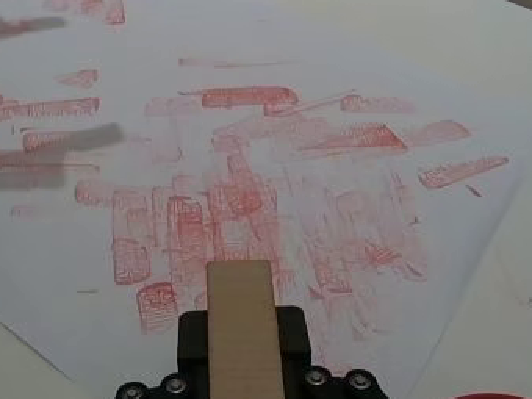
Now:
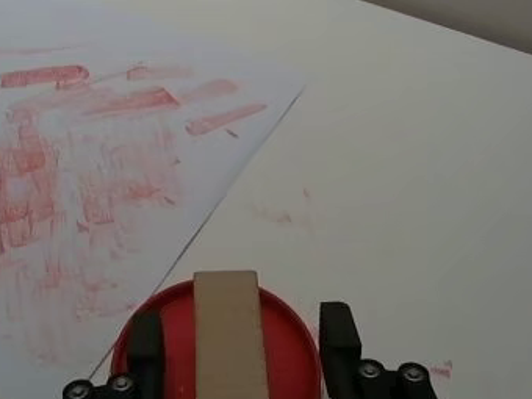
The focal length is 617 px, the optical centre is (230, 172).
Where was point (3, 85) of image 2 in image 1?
[205, 104]
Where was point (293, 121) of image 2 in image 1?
out of view
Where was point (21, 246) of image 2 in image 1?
hidden
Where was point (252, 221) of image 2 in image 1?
[514, 309]
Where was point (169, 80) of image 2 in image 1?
[391, 116]
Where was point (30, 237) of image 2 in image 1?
hidden
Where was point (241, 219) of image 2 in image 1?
[501, 305]
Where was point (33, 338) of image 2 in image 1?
out of view
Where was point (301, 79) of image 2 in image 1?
out of view
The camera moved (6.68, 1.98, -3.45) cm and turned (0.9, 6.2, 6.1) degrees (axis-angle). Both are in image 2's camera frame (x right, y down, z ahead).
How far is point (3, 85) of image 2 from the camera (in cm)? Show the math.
In image 1: (205, 104)
Lens distortion: small
Corrected for the turn = (205, 104) rotated by (-0.9, -6.2, -6.1) degrees = (131, 120)
Disparity in x = 131 - 3 = 128 px
Pixels from centre = 131 - 230 = -99 px
Depth = (focal length × move right - pixels from centre × move ahead) / disparity = (617 × 6.68 - (-99) × (-3.45)) / 128 = (4121.56 - 341.55) / 128 = 3780.01 / 128 = 29.5 cm
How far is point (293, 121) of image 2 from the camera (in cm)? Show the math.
In image 1: out of view, so can't triangulate
Estimated depth ≈ 28.7 cm
